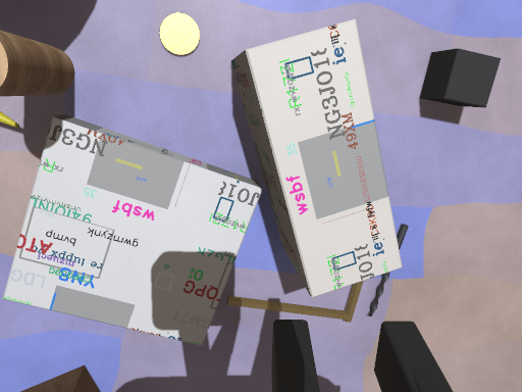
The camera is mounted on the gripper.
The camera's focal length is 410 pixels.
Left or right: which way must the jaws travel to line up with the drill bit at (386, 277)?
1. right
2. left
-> 1.
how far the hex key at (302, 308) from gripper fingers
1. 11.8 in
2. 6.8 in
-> 2.
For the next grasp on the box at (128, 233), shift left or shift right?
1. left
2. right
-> 1.
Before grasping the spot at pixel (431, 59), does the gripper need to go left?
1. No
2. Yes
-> 1.
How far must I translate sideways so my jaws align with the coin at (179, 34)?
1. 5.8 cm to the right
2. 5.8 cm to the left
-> 2.
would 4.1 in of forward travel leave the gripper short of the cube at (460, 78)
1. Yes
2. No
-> 1.
